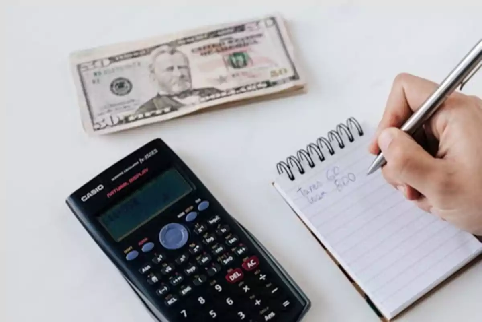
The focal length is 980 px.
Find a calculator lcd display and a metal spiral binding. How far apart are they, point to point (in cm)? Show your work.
Calculator lcd display: at (145, 203), depth ≈ 61.8 cm
Metal spiral binding: at (319, 149), depth ≈ 64.1 cm
Gap in the image plane ≈ 11.7 cm
Depth gap = 64.1 − 61.8 = 2.3 cm
Distance = √(gap in the image plane² + depth gap²) = √(11.7² + 2.3²) = 11.9 cm
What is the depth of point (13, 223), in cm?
63.6
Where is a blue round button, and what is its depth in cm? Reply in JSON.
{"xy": [173, 236], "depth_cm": 60.6}
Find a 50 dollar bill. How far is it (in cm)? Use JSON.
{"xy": [183, 73], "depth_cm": 69.4}
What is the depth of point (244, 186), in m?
0.64
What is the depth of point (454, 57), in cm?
68.9
